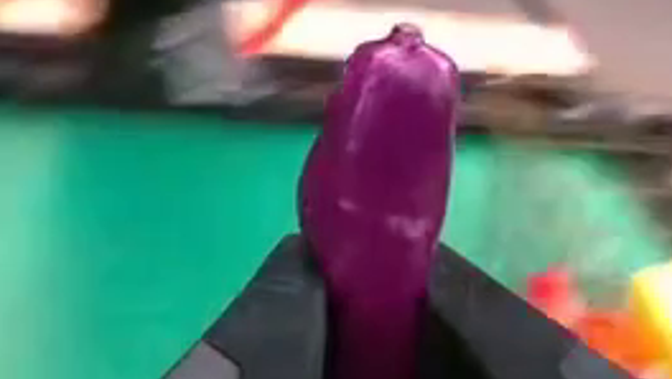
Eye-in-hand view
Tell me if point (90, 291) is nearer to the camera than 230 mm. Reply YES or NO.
NO
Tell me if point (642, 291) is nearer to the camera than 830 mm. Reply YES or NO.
YES
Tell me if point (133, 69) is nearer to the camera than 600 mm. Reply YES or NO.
YES
